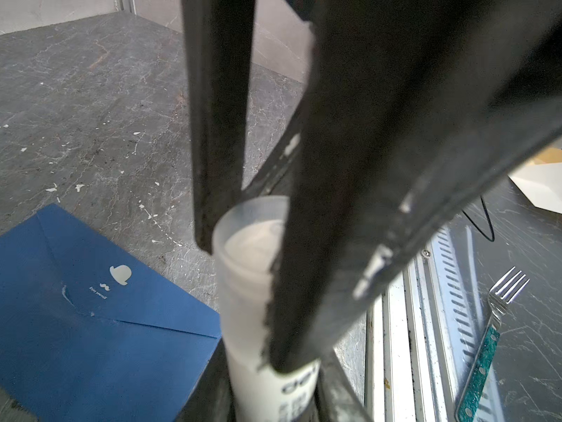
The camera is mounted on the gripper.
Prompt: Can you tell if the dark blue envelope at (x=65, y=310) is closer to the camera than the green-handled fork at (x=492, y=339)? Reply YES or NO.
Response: YES

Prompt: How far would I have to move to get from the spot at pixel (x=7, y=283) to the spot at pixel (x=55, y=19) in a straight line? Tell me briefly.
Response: Best guess: 23.5 in.

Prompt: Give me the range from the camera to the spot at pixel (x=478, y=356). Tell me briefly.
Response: Roughly 10.2 in.

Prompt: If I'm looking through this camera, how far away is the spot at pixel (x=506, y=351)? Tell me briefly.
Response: 11.1 in, roughly.

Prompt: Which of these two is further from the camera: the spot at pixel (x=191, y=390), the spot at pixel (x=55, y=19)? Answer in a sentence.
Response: I'd go with the spot at pixel (x=55, y=19).

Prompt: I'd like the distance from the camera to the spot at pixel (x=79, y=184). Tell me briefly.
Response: Around 10.4 in.

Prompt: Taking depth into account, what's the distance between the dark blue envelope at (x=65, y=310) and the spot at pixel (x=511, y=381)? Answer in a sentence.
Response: I'd say 17.1 in.

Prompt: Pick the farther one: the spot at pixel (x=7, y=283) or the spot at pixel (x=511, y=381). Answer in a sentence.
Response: The spot at pixel (x=511, y=381) is deeper.

